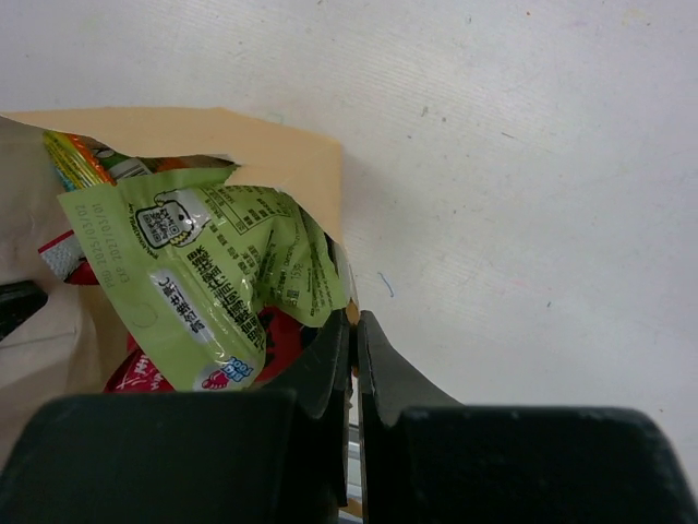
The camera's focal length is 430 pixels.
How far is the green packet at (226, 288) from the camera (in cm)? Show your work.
Actual span ≈ 7.8 cm
Opposite edges: (168, 172), (263, 362)
Span in pixels = sqrt((263 - 168)^2 + (362 - 172)^2) = 212 px
Distance = focal length * actual span / span in pixels = 430 * 7.8 / 212 = 15.8 cm
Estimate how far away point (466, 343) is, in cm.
36.6
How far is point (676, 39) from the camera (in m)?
0.293
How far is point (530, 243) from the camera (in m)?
0.339
